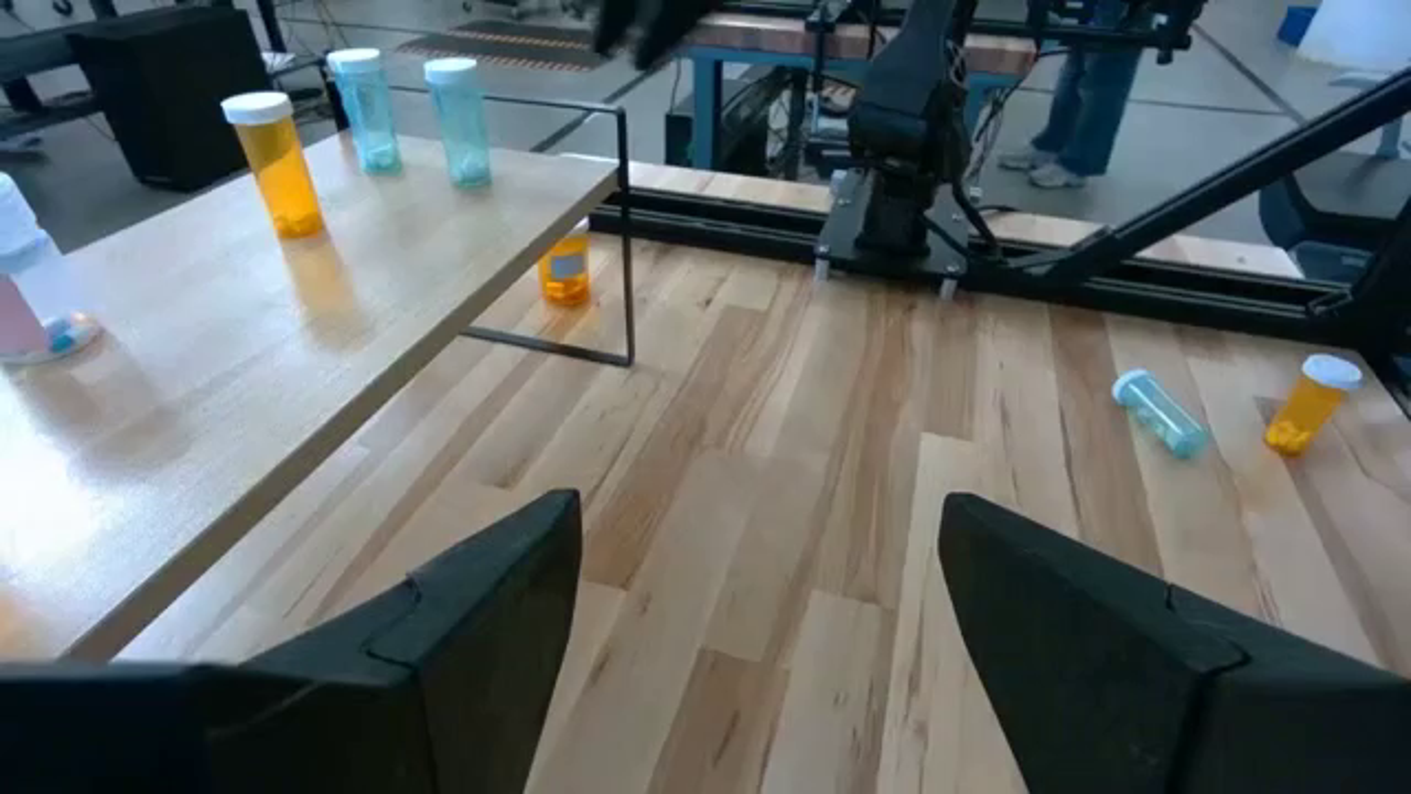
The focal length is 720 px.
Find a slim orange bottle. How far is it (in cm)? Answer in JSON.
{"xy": [1330, 376], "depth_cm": 41.5}
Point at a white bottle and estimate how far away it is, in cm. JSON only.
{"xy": [47, 329], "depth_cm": 25.9}
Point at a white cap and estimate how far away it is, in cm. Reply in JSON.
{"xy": [252, 109], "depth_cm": 30.9}
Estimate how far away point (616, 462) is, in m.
0.44
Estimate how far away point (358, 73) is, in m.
0.38
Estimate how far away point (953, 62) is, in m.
0.52
